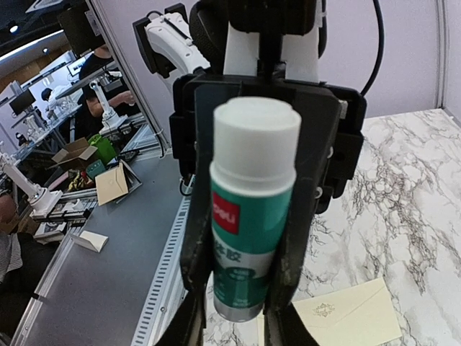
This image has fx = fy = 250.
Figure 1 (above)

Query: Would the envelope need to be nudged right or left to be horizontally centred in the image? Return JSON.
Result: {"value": "left"}
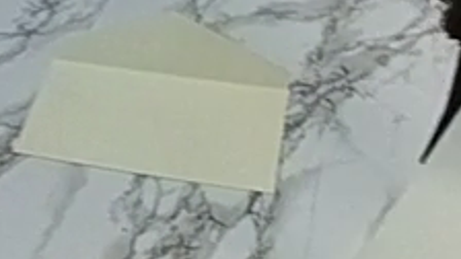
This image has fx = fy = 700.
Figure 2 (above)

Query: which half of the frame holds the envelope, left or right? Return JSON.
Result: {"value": "left"}
